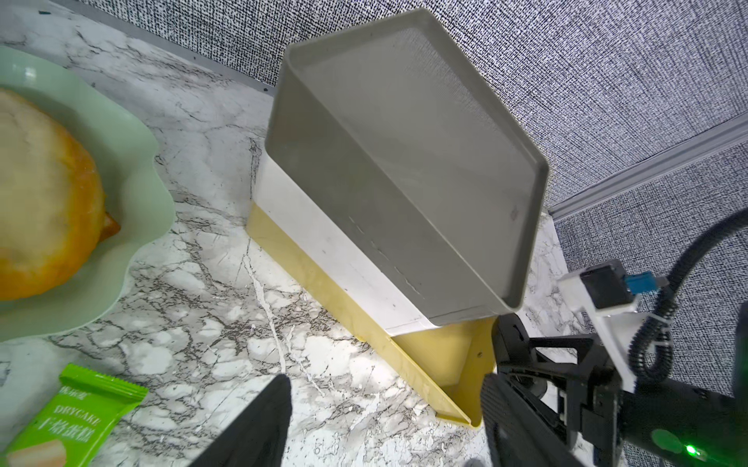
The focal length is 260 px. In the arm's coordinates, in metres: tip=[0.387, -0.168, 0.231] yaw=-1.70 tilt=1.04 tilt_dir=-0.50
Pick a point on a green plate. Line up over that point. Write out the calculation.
Green plate: at (133, 169)
Spot straight below the gripper: (261, 377)
Gap right in the image ≈ -0.140 m
Gap up in the image ≈ 0.148 m
Image right, in the arm's axes = (cos(yaw), sin(yaw)) = (cos(-1.70), sin(-1.70)) = (-0.129, -0.992)
Image up, in the arm's axes = (-sin(yaw), cos(yaw)) = (0.992, -0.129)
Move = gap right × image right + gap up × image up = -0.140 × (-0.129, -0.992) + 0.148 × (0.992, -0.129) = (0.165, 0.120) m
Target = tip + move = (0.387, -0.168) + (0.165, 0.120) = (0.552, -0.048) m
Length of the move = √(0.165² + 0.120²) = 0.204 m
Lined up before moving (within 0.02 m)? 0.204 ≥ 0.02, so no
